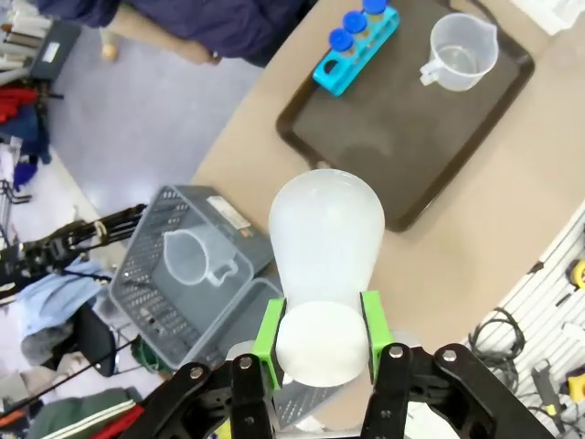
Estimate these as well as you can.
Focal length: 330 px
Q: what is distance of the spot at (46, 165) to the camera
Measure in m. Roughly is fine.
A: 2.18
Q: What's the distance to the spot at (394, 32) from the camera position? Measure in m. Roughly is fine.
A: 0.48
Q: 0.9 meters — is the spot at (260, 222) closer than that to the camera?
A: Yes.
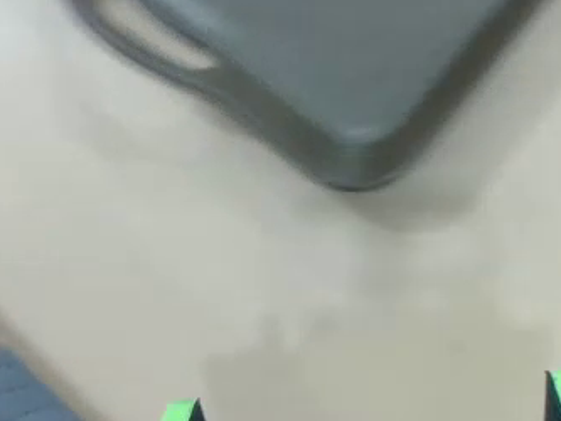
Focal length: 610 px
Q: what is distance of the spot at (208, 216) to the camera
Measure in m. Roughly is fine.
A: 0.29
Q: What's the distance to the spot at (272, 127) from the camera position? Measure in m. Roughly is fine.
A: 0.26
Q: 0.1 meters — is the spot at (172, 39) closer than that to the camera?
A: No.
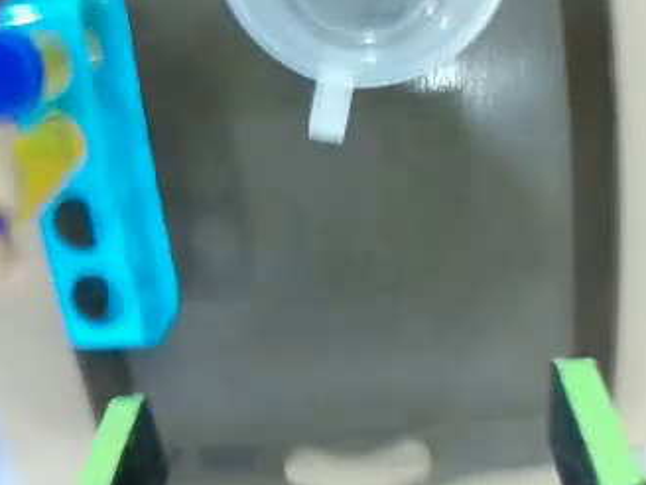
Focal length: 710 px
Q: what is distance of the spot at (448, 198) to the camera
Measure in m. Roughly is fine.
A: 0.35
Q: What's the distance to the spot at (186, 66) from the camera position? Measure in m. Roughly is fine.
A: 0.34
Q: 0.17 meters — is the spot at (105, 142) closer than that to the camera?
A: No.
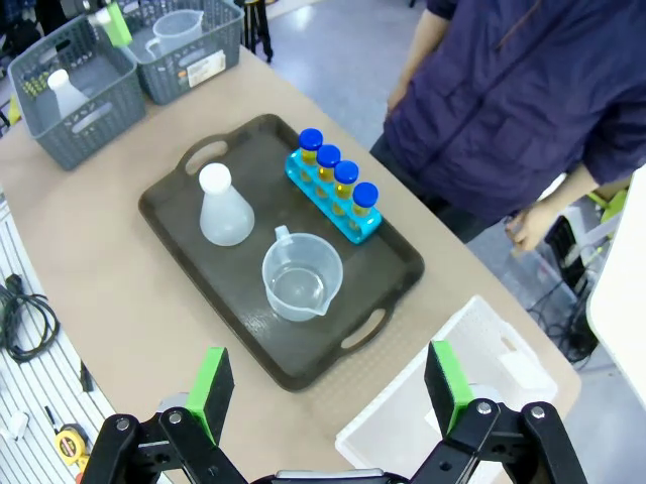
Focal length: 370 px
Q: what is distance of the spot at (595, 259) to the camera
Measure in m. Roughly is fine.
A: 1.64
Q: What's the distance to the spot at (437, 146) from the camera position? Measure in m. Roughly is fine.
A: 0.66
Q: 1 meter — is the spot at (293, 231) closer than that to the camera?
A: Yes.
